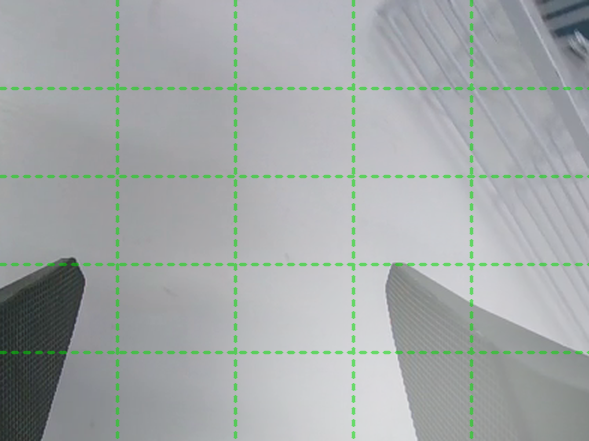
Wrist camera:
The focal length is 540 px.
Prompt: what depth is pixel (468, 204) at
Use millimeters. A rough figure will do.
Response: About 413mm

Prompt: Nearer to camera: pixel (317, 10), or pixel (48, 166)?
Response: Pixel (48, 166)

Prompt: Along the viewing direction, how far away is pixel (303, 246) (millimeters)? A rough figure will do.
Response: About 334mm

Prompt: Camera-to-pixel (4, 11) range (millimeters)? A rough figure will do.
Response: About 237mm

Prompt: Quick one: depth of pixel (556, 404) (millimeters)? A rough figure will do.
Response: About 70mm

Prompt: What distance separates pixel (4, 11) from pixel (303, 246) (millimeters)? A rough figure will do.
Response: About 204mm

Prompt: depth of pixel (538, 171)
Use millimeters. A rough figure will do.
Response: About 452mm

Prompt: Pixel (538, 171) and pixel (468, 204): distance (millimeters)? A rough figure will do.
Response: About 84mm

